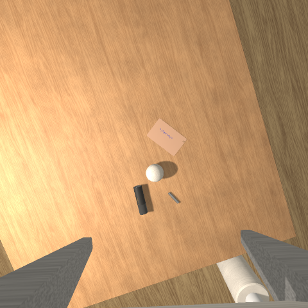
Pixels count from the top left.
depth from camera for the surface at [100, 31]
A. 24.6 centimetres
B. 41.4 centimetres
B
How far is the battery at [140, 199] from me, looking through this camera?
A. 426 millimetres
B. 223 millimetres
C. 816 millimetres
A
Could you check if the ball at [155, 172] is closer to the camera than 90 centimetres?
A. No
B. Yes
B
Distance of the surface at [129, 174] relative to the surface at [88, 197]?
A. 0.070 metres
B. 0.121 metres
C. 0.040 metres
B
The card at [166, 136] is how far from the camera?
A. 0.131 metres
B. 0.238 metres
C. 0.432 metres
C
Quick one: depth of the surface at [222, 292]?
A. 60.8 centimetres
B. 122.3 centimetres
B
